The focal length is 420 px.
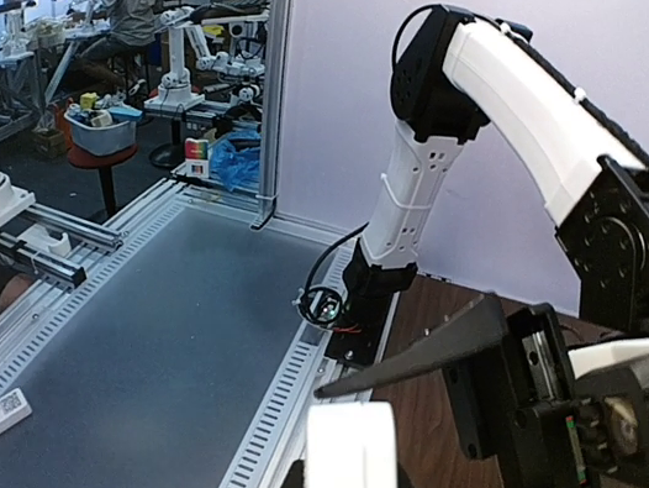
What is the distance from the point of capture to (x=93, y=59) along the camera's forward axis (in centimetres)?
286.6

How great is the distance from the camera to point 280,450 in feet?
1.462

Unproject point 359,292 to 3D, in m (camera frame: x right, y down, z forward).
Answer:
(0.047, 0.064, 0.557)

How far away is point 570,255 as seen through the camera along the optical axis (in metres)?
0.200

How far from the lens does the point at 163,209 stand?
0.827m

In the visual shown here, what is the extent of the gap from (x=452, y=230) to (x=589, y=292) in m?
0.559

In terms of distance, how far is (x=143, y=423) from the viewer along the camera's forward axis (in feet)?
1.470

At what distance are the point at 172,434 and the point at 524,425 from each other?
42.6cm

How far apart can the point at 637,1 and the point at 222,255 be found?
815mm

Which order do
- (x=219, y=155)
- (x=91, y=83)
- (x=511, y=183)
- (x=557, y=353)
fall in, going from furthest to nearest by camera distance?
1. (x=91, y=83)
2. (x=219, y=155)
3. (x=511, y=183)
4. (x=557, y=353)

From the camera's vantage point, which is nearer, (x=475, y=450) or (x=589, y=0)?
(x=475, y=450)

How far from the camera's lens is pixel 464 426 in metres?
0.185

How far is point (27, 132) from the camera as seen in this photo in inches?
106.04

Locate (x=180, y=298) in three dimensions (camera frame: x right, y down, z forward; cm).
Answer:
(-22.6, 8.4, 62.9)

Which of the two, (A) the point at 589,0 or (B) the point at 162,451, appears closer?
(B) the point at 162,451

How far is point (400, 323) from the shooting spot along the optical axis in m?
0.644

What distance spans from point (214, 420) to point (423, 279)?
44.1 centimetres

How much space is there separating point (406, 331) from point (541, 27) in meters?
0.519

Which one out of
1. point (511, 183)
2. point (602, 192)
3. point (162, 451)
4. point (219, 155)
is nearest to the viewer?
point (602, 192)

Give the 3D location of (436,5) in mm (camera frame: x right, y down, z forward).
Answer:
(88, -194, 294)

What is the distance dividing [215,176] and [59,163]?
222.1 centimetres

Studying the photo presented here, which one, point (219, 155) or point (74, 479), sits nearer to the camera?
point (74, 479)

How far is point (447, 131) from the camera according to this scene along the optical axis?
37.9 cm
